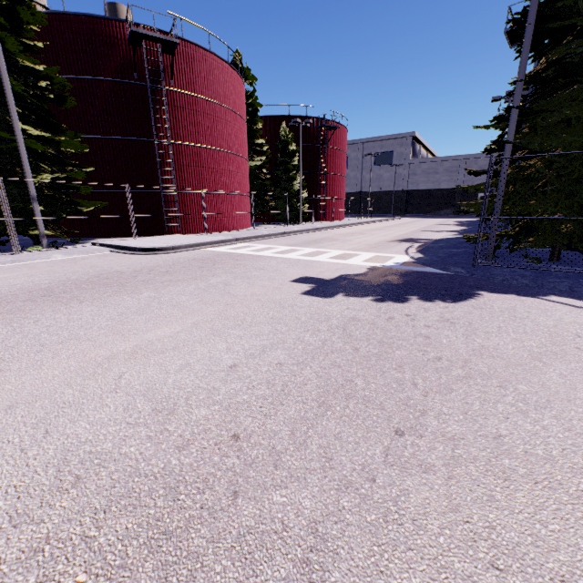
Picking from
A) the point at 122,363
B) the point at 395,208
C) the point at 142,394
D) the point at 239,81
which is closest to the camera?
the point at 142,394

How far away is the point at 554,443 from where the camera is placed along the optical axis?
2461 mm

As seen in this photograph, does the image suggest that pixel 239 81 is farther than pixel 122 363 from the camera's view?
Yes

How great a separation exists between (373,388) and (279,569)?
194 centimetres

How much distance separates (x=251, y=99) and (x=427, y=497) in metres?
35.4

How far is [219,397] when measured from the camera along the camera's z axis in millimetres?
3094

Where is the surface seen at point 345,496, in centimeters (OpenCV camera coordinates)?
(38, 142, 203)

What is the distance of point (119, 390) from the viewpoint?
3234 millimetres

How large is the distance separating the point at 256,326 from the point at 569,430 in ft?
12.9

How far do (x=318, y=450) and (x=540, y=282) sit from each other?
782 centimetres

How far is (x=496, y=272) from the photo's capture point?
27.1 feet

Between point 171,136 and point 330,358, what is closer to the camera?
point 330,358

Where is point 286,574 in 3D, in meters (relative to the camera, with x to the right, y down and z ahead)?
(-0.03, 1.55, 1.60)

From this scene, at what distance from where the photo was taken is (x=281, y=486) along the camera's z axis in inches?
82.6

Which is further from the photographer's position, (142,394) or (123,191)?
(123,191)

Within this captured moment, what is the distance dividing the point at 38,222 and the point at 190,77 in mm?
13549

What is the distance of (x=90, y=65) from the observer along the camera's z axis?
1680 centimetres

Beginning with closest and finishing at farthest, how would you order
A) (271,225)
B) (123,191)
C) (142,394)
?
(142,394) → (123,191) → (271,225)

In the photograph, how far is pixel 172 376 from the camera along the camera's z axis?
3.49 meters

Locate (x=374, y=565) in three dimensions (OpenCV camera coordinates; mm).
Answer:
(467, 1534, 1634)

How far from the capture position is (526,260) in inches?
390

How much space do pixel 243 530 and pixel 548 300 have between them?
24.1ft

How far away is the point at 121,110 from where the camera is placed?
17.8 m
